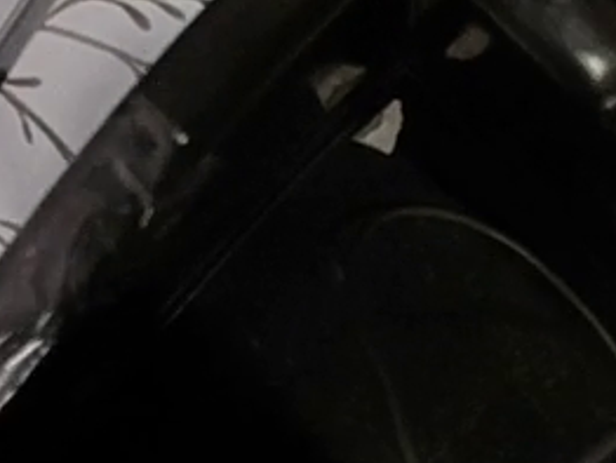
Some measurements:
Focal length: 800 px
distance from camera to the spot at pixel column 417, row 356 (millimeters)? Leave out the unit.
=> 144
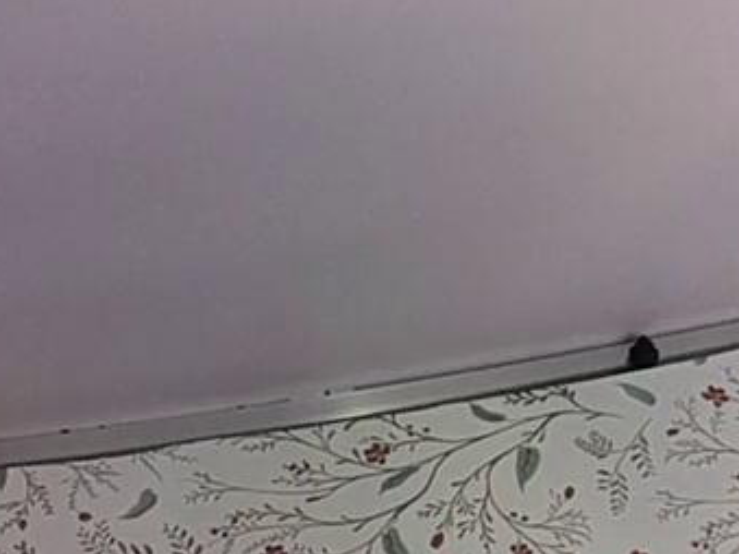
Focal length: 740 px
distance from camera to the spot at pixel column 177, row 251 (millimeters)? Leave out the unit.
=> 406
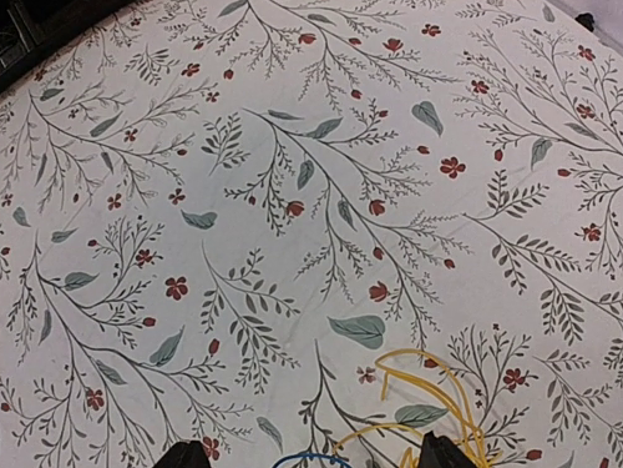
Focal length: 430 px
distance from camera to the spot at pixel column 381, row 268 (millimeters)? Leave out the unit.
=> 255
